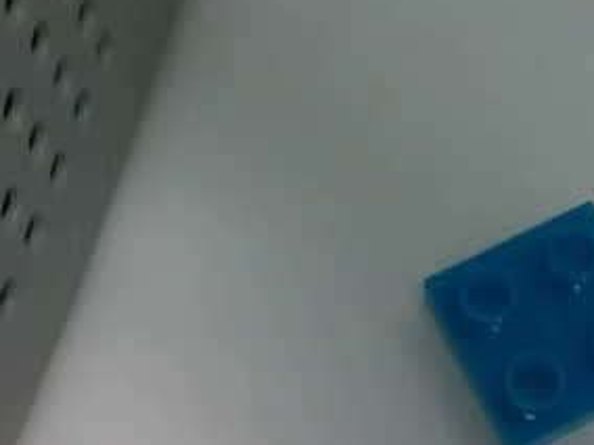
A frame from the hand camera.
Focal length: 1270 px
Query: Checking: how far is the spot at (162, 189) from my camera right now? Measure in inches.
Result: 9.1 in, roughly.
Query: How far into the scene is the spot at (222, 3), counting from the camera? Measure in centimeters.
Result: I'd estimate 24.2 cm.
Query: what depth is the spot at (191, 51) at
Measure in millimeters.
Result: Maybe 240 mm.
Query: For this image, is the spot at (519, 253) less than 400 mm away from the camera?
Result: yes
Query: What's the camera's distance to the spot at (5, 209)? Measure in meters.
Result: That's 0.180 m.
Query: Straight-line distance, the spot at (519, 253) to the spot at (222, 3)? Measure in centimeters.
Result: My estimate is 7.6 cm.
